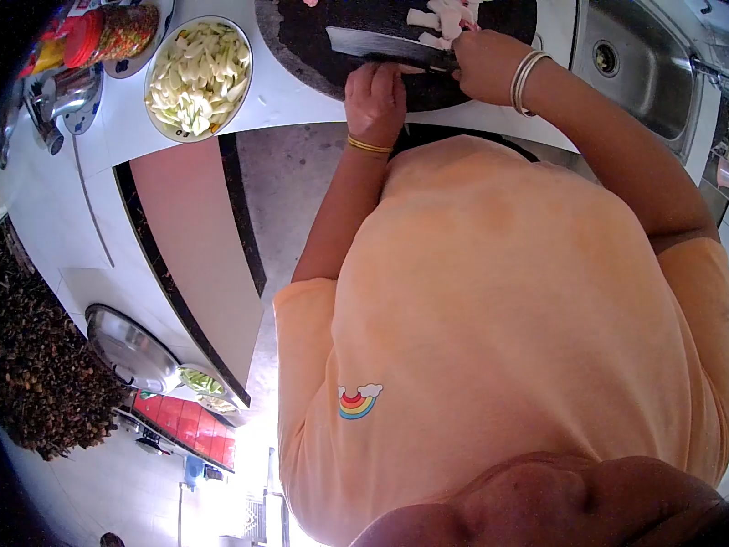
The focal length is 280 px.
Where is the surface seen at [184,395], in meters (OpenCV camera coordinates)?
(-0.791, 0.510, 0.932)

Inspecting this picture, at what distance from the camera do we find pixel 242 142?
3.545 feet

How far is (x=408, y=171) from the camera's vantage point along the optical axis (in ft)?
1.04

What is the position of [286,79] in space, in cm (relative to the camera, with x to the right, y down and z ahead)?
(-12.6, -28.5, 33.0)

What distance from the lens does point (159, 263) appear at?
586mm

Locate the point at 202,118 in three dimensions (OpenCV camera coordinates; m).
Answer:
(-0.242, -0.220, 0.310)

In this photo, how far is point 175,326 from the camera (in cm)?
69.0

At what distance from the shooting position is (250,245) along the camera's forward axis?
1408 millimetres

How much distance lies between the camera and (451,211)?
185 mm

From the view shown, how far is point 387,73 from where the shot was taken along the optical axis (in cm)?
26.2

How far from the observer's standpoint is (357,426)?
0.16 meters

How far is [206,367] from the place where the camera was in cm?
81.3
